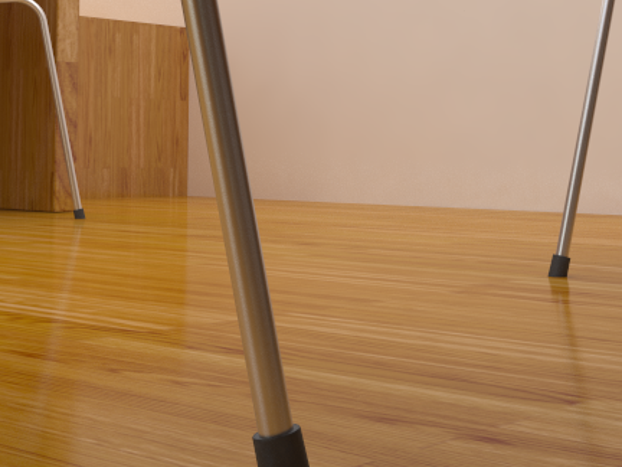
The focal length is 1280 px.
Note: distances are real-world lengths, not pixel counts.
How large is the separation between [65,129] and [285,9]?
3.21ft

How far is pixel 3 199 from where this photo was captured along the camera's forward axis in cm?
237

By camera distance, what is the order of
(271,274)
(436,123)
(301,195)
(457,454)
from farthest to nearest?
(301,195) → (436,123) → (271,274) → (457,454)

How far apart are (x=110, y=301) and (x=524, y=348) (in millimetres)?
345

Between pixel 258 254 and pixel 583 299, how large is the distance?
0.62m

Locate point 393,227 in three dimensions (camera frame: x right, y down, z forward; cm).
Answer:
(13, -1, 194)

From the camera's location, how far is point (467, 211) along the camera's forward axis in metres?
2.48

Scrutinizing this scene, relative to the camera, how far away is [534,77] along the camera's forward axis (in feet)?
8.15

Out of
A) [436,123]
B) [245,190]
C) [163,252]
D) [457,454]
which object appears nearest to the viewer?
[245,190]

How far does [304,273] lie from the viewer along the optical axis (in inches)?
47.0

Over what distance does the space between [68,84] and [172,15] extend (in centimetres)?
95

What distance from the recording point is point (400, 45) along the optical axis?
2.70m

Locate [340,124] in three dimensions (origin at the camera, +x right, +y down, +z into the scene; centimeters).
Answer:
(7, -24, 282)

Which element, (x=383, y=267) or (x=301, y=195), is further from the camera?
(x=301, y=195)

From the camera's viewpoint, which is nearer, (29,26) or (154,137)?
(29,26)

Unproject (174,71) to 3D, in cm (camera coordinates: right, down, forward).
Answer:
(-33, -40, 311)

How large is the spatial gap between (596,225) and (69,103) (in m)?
0.95

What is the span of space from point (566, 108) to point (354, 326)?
1696mm

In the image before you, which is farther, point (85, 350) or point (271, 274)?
point (271, 274)

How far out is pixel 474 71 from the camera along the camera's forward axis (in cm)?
258

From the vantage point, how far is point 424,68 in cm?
266

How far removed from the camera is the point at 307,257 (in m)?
1.37

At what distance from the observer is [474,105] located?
258 cm
